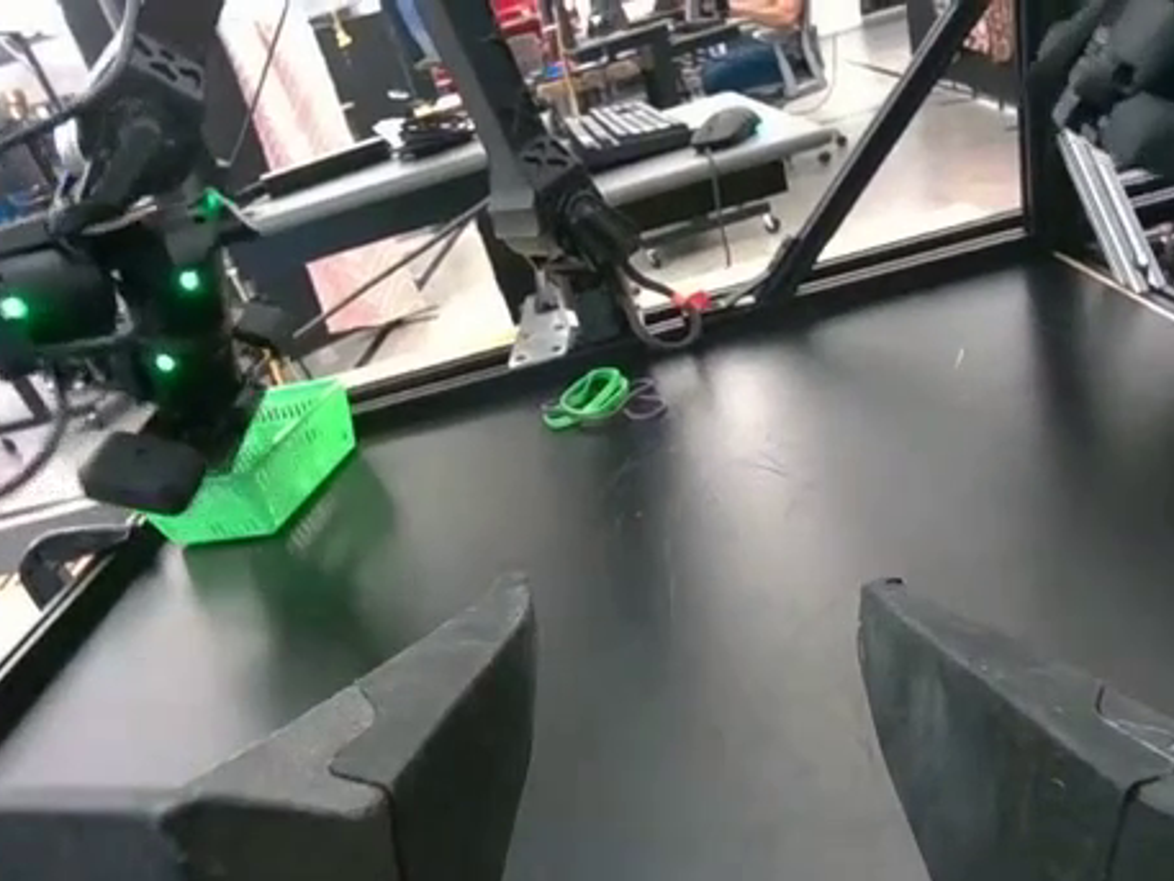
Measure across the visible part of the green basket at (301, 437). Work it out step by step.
True size ~ 15.0 cm
Edges: (196, 543), (340, 389)
Size in the image = sqrt((340 - 196)**2 + (543 - 389)**2) = 211 px
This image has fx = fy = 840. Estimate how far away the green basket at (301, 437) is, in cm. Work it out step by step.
Distance from the camera = focal length * true size / size in the image = 840 * 15.0 / 211 = 59.7 cm
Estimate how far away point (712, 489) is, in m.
0.480
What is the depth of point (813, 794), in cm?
29.1
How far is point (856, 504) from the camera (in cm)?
43.1
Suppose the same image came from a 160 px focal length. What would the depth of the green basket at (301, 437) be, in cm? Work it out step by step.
Distance from the camera = focal length * true size / size in the image = 160 * 15.0 / 211 = 11.4 cm
